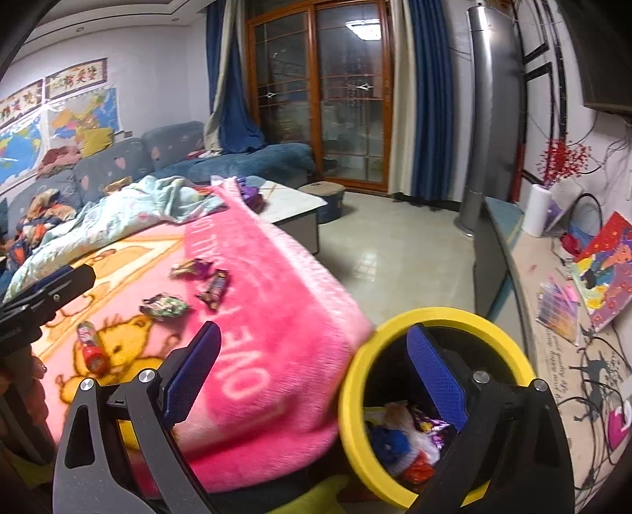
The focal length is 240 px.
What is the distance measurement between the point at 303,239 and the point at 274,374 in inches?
33.41

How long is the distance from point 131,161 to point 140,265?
2.51 m

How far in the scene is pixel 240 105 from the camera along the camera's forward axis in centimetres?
224.7

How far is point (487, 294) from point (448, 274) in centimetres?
49.0

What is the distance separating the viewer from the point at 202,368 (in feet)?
0.29

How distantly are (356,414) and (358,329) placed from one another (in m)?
0.10

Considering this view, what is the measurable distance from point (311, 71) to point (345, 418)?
8.935 ft

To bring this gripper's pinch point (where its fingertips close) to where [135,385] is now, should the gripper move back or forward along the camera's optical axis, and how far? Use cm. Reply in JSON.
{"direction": "back", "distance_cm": 7.1}

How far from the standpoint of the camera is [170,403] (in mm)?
58

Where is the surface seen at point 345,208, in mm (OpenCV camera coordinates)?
(263, -429, 2014)

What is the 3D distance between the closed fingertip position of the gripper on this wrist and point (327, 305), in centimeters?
15.6

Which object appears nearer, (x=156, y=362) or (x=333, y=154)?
(x=156, y=362)

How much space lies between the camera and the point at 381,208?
198.7 centimetres

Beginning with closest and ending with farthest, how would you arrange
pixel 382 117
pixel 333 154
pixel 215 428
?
pixel 215 428, pixel 382 117, pixel 333 154

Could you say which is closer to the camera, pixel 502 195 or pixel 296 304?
pixel 296 304

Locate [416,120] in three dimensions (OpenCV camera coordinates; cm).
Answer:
(80.0, -108.2, 154.6)

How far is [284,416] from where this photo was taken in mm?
205

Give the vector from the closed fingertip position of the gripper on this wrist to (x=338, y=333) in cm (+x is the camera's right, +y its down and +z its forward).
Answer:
(2.5, 4.2, 12.3)

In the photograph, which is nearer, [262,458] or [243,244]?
[262,458]

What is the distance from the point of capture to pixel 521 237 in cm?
65.1

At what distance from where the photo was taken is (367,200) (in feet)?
7.08

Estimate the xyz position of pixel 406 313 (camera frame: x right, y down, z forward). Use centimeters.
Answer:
(12.0, 7.0, 29.4)

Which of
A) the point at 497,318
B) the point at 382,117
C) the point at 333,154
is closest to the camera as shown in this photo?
the point at 497,318

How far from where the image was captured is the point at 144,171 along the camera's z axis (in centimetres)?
210.4

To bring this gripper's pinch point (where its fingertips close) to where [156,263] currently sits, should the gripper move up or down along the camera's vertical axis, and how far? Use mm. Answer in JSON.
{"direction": "up", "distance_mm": 29}

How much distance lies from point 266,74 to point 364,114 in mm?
1295

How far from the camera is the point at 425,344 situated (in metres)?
0.09
